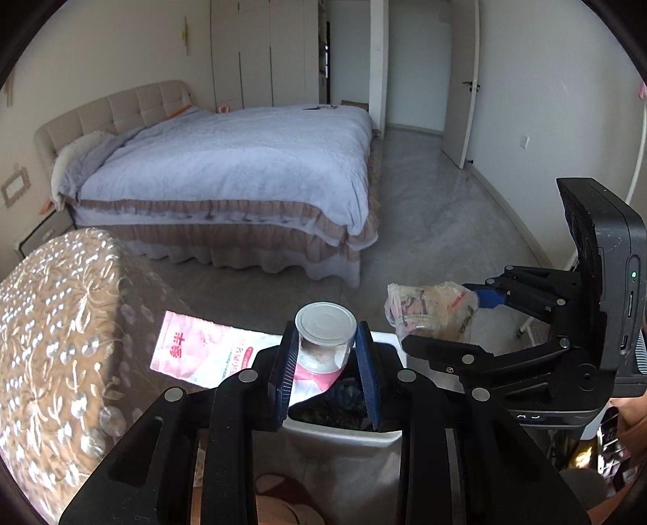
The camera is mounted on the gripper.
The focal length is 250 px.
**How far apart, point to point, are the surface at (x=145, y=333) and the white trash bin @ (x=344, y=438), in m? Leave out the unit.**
0.300

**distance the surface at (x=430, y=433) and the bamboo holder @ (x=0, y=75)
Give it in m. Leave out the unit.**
not visible

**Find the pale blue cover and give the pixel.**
(x=243, y=170)

